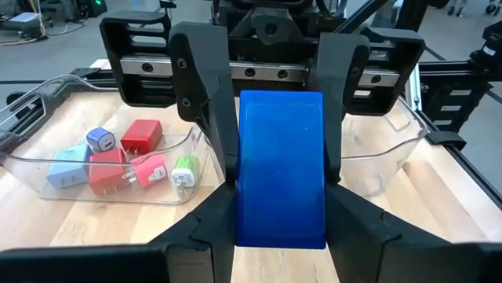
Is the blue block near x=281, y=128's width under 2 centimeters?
Nope
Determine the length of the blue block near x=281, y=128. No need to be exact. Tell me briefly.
6 centimeters.
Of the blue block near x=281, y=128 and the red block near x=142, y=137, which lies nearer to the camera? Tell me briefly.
the blue block
